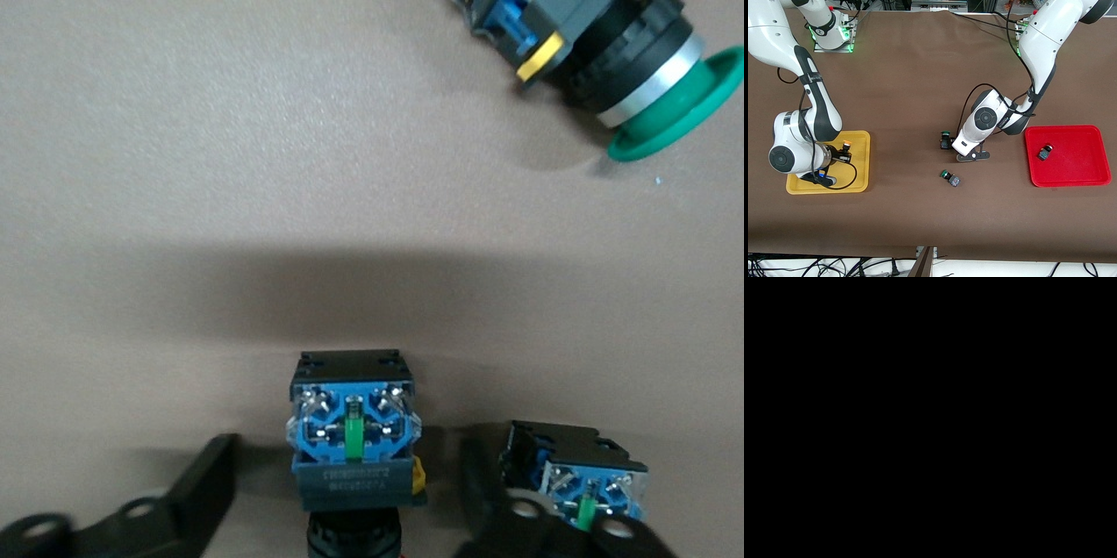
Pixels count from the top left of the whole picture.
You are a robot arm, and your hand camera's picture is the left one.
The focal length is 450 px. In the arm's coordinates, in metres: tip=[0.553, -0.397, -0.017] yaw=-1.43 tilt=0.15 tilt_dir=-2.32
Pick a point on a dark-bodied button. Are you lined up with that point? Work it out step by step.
Dark-bodied button: at (349, 436)
Spot straight below the gripper: (347, 454)
Error right in the image ≈ 0.000 m
Error up in the image ≈ 0.029 m
Image right, in the arm's axes = (cos(yaw), sin(yaw)) = (cos(-1.43), sin(-1.43)) = (0.140, -0.990)
Image up, in the arm's axes = (-sin(yaw), cos(yaw)) = (0.990, 0.140)
Move = error right * image right + error up * image up = 0.000 * (0.140, -0.990) + 0.029 * (0.990, 0.140) = (0.029, 0.004) m
Goal = tip + move = (0.553, -0.397) + (0.029, 0.004) = (0.582, -0.393) m
Distance to move = sqrt(0.029^2 + 0.004^2) = 0.029 m
Lined up (within 0.02 m)? 0.029 >= 0.02, so no
